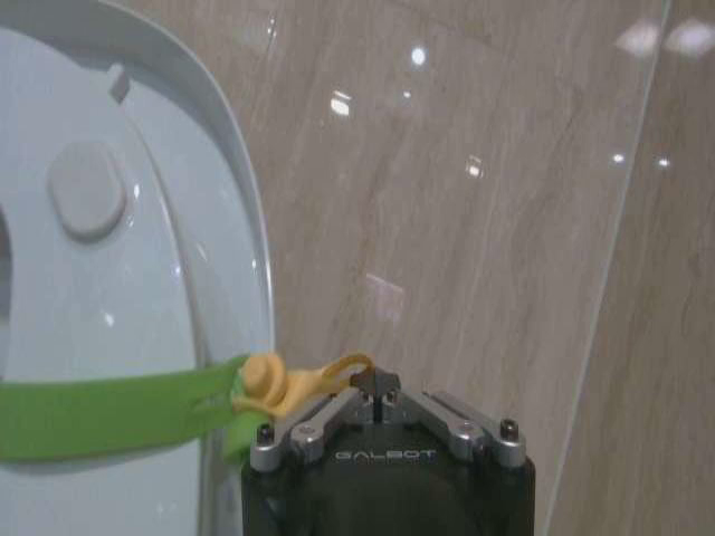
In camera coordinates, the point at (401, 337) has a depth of 583mm.
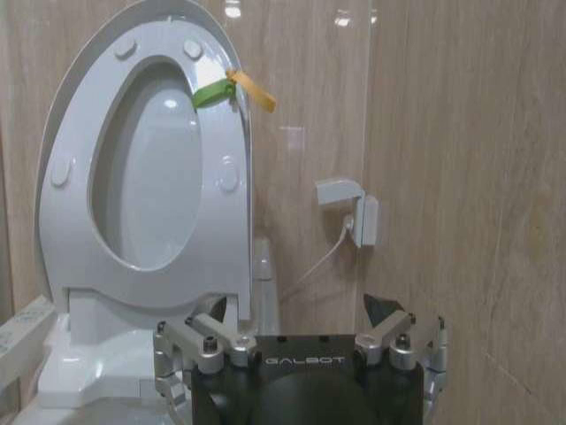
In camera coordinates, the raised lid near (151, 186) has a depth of 571mm.
